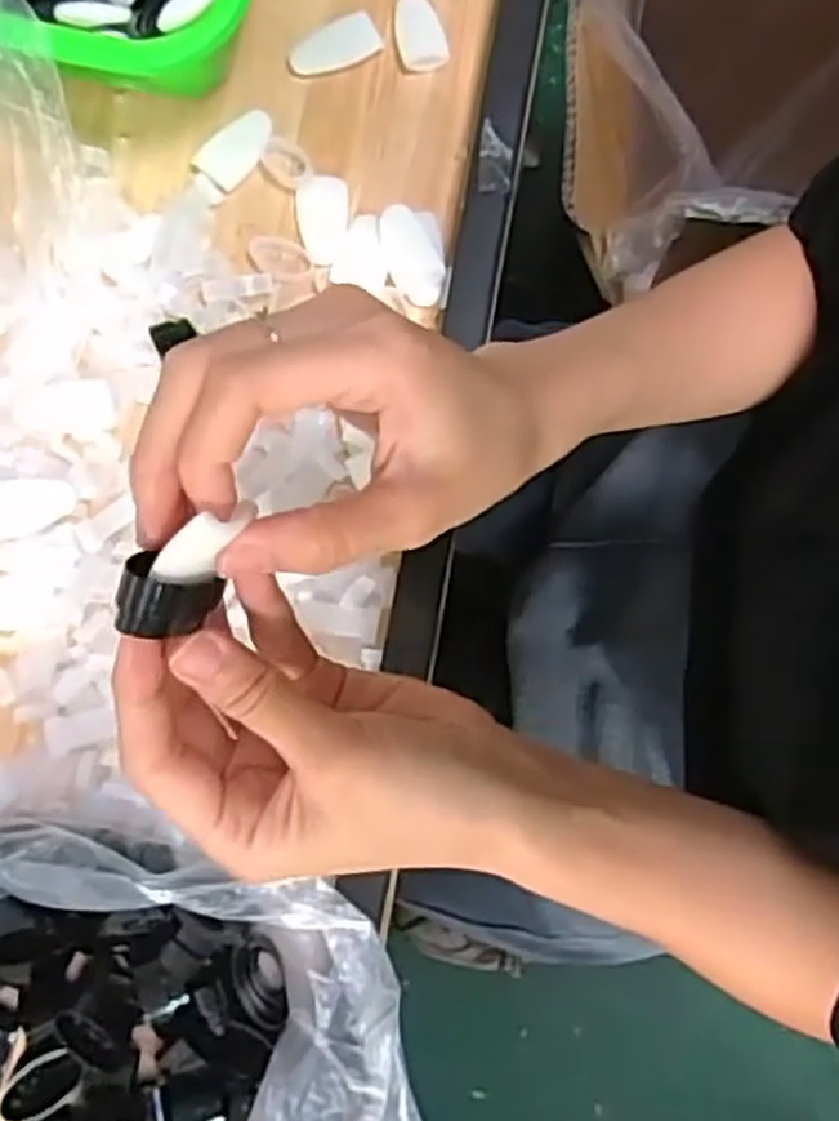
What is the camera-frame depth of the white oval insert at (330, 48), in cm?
47.9
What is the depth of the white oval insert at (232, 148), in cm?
47.0
